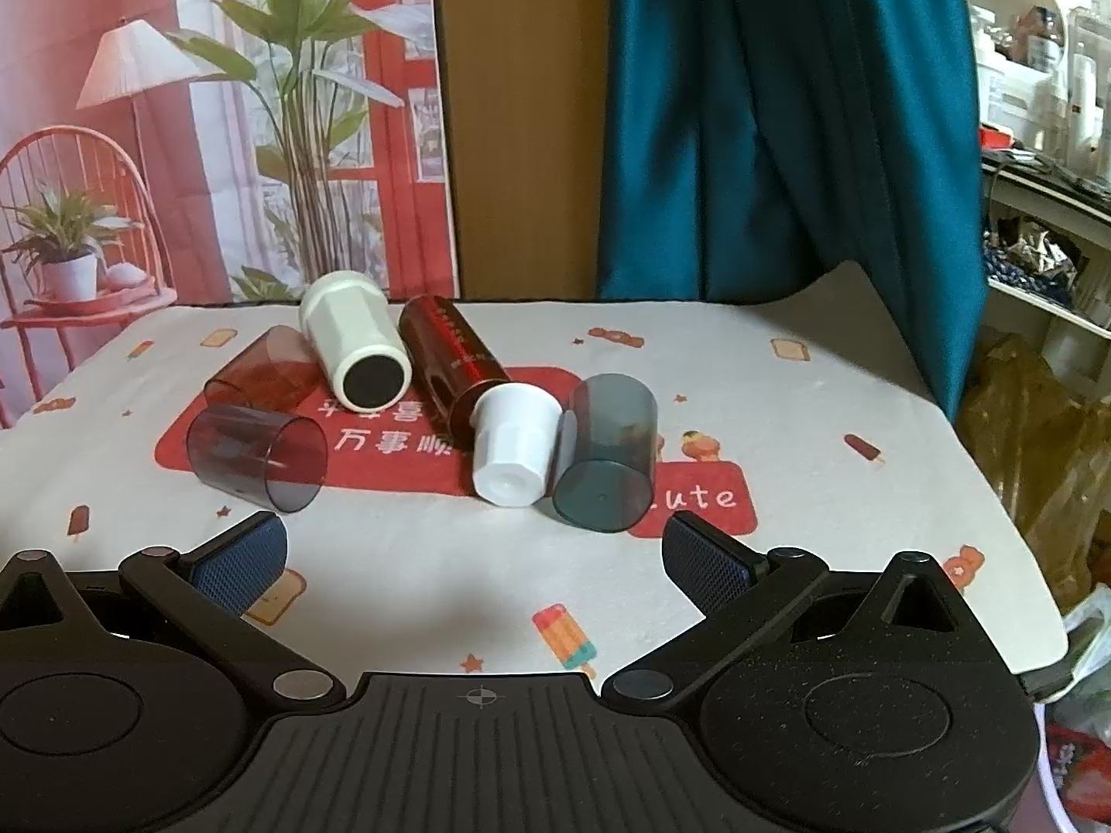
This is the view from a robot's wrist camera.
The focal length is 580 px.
Q: Which one's further back, the white paper cup at (516,419) or the red bottle?
A: the red bottle
Q: Can the hand, opened 70 mm, get around the white paper cup at (516,419)? Yes or no?
A: yes
Q: Please estimate the real-world length of the white paper cup at (516,419), taking its longest visible dimension. No need to be exact.
A: 85 mm
